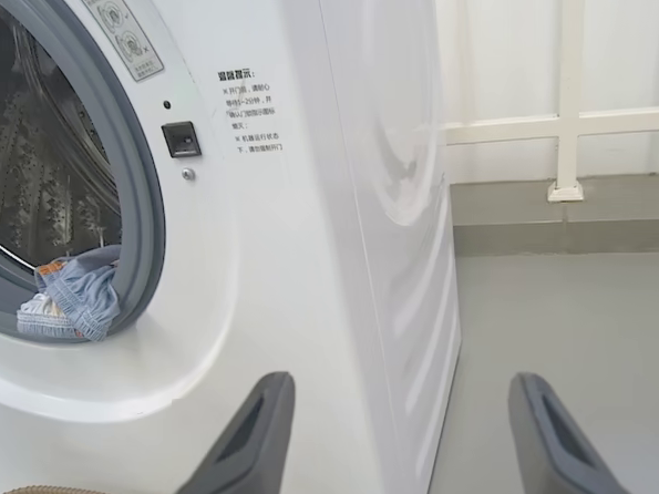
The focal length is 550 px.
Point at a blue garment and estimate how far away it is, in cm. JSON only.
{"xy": [71, 310], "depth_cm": 40.7}
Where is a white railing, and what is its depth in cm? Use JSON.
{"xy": [578, 122], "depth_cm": 97.3}
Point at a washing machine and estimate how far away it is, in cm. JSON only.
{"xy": [2, 86], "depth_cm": 65.8}
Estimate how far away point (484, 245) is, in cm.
104.6
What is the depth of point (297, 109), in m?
0.29
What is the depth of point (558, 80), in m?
0.97
